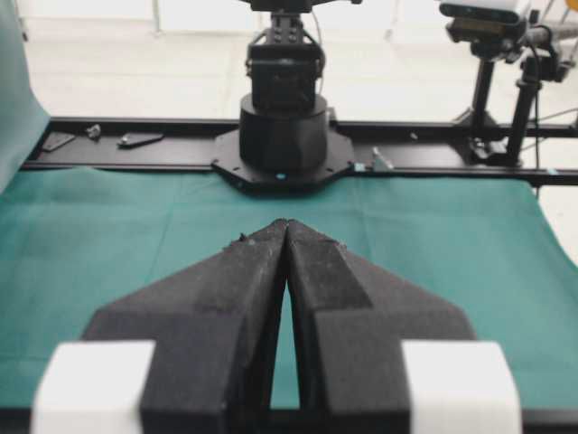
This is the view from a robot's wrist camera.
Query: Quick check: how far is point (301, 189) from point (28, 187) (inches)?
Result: 12.2 inches.
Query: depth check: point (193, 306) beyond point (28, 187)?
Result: No.
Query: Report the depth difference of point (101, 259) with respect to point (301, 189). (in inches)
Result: -4.7 inches.
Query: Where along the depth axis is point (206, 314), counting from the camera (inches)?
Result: 2.5 inches.
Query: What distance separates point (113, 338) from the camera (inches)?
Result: 2.3 inches.
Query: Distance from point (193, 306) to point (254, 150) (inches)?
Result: 24.4 inches.
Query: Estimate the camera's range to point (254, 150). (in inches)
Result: 26.7 inches.
